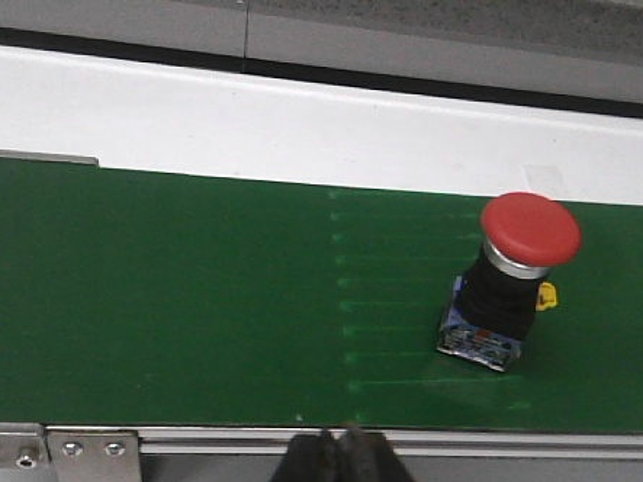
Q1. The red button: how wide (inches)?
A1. 1.5 in

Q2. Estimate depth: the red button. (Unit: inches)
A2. 11.2 in

